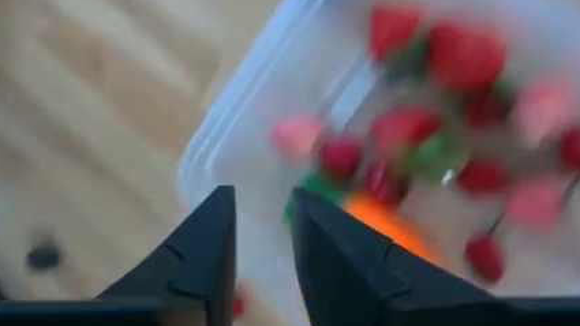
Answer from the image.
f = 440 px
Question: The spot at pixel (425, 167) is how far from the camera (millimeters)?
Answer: Roughly 245 mm.

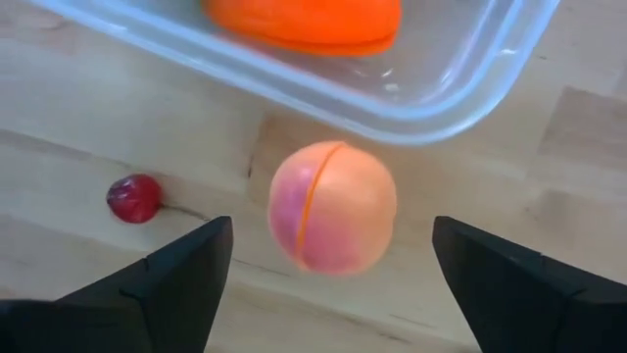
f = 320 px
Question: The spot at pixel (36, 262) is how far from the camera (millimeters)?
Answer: Roughly 174 mm.

